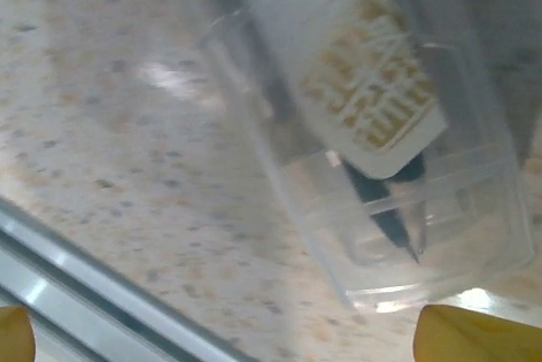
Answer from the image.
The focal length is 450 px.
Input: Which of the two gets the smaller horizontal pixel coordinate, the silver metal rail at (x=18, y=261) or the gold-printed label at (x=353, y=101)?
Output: the silver metal rail
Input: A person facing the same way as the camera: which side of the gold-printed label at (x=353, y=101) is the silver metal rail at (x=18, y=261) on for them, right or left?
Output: left
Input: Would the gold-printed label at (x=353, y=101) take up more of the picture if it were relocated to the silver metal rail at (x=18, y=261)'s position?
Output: no
